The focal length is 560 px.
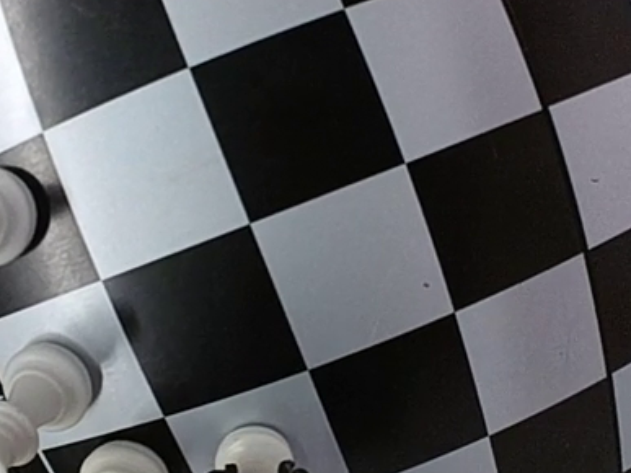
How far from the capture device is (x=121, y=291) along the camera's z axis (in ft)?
0.340

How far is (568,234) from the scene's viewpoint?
4.32 inches

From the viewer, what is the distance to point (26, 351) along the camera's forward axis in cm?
9.9

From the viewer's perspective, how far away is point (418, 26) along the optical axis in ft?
0.330

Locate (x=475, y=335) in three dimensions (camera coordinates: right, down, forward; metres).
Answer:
(0.033, 0.020, 0.111)

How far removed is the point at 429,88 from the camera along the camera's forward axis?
0.103 meters

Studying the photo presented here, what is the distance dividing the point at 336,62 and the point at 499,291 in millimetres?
56

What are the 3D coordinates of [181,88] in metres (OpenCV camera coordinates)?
(-0.025, -0.027, 0.099)

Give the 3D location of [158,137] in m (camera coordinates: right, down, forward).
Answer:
(-0.029, -0.018, 0.100)

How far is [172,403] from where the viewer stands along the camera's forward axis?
0.108 metres

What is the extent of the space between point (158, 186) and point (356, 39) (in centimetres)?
4.6

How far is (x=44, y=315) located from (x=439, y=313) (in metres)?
0.080

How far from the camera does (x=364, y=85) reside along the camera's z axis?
10.2 cm

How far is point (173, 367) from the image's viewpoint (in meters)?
0.107

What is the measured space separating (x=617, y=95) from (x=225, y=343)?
0.097 m

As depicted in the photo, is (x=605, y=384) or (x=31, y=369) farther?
(x=605, y=384)

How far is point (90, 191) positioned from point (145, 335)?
0.030 meters

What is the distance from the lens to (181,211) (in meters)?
0.102

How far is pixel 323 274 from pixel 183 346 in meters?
0.031
